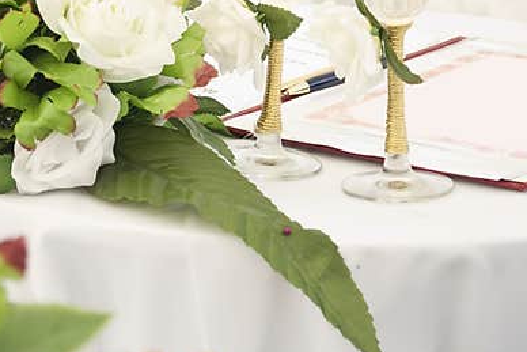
Is the bridal bouquet at 69,84 nearer than 10 feet to the camera or not?

yes

Depth reading at the spot at pixel 131,148? I need it in feet. Answer in a sentence.

In this image, the depth of the spot at pixel 131,148 is roughly 5.0 feet.

Now find how far the green leaf at 238,215 is from the bridal bouquet at 69,84. I need it in feet. Answer in a sentence.

Measured in 3D, the distance from the bridal bouquet at 69,84 to the green leaf at 238,215 is 0.4 feet.

need distance the spot at pixel 256,298 to the spot at pixel 424,209
I need it in feet. Answer in a sentence.

The actual distance between the spot at pixel 256,298 and the spot at pixel 424,209 is close to 0.4 feet.

What's the depth to the green leaf at 238,215? I need it in feet. Answer in a sentence.

In this image, the depth of the green leaf at 238,215 is roughly 4.6 feet.

What's the distance to the spot at pixel 241,311 from the camera position? I need it in feet. Answer in a sentence.

The range from the camera to the spot at pixel 241,311 is 4.7 feet.

The spot at pixel 131,148 and the spot at pixel 241,311: distance? I need it in feet. Answer in a sentence.

The distance from the spot at pixel 131,148 to the spot at pixel 241,311 is 0.4 feet.

Tell me how far into the scene the spot at pixel 424,209 sits, measured from the camera. I need it in feet. Answer in a sentence.

The estimated depth of the spot at pixel 424,209 from the camera is 4.8 feet.

